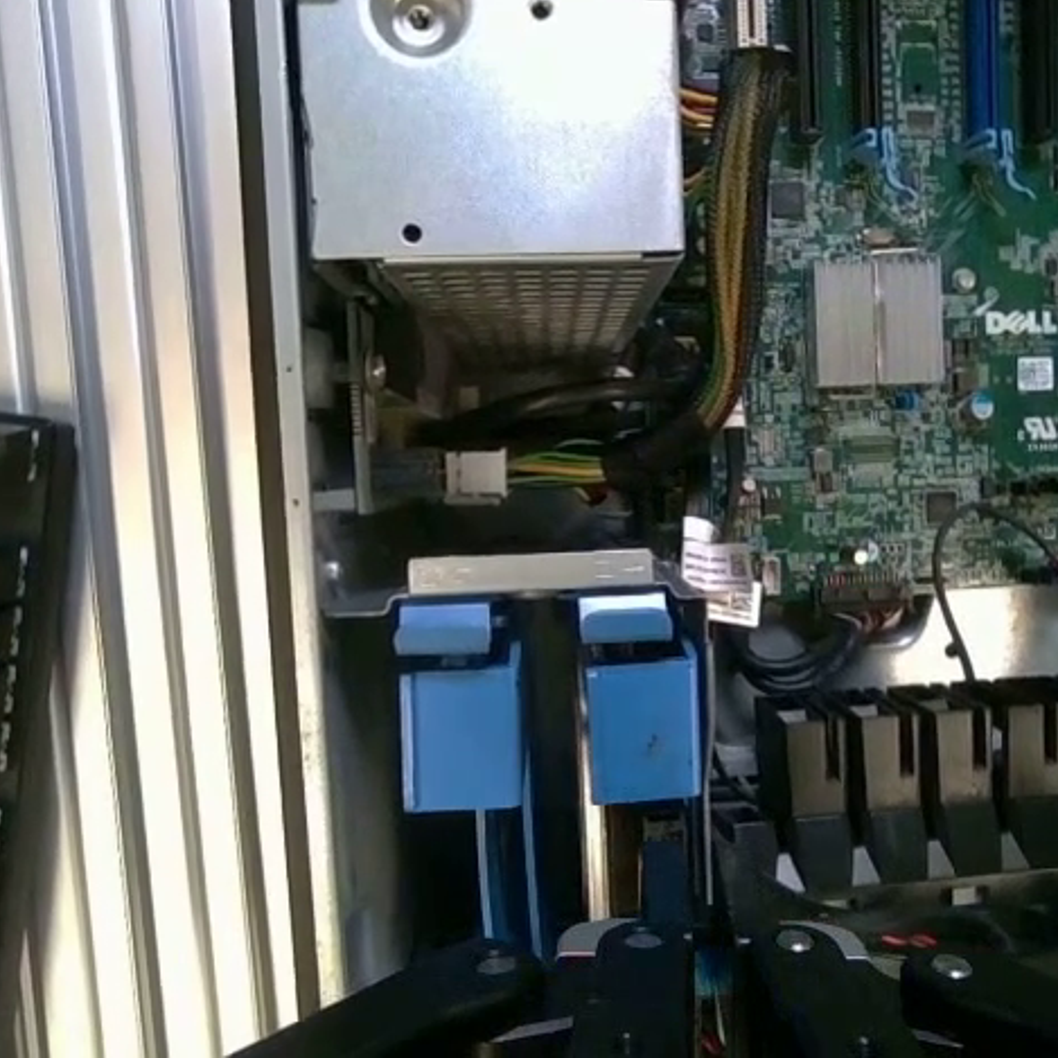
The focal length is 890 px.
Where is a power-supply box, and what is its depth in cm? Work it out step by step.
Location: (495, 136)
Opposite edges: (309, 171), (681, 163)
Size in pixels = sqrt((681 - 309)**2 + (171 - 163)**2) = 372 px
Actual size ~ 6.1 cm
Depth = focal length * actual size / size in pixels = 890 * 6.1 / 372 = 14.6 cm
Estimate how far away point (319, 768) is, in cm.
14.4
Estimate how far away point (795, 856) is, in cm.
23.0
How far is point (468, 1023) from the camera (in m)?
0.09
